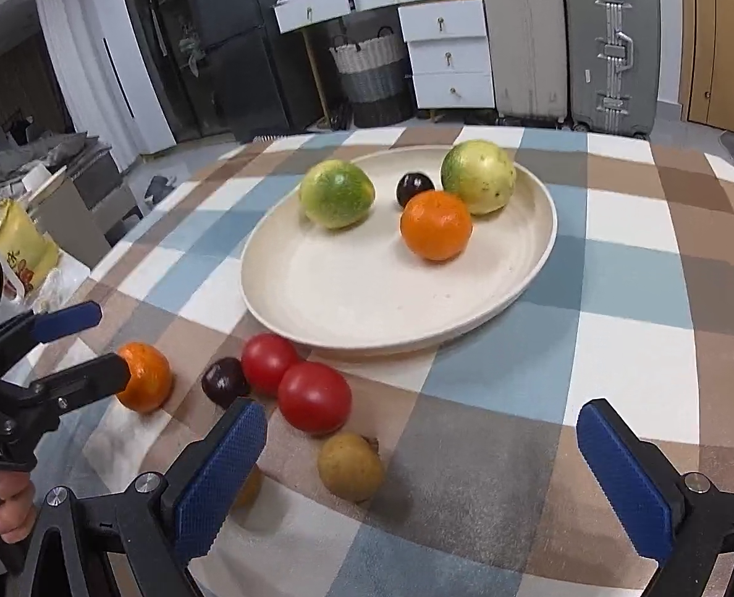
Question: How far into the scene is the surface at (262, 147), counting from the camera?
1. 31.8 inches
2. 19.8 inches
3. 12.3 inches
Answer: 2. 19.8 inches

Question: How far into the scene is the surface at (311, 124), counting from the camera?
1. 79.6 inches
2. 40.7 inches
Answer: 1. 79.6 inches

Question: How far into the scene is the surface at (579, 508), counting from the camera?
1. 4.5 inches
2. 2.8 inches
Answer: 1. 4.5 inches

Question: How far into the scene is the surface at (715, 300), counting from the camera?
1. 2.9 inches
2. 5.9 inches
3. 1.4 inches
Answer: 2. 5.9 inches

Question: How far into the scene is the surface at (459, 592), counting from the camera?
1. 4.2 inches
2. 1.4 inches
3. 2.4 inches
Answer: 1. 4.2 inches

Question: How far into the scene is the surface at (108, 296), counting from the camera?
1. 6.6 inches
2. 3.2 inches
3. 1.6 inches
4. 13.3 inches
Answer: 4. 13.3 inches

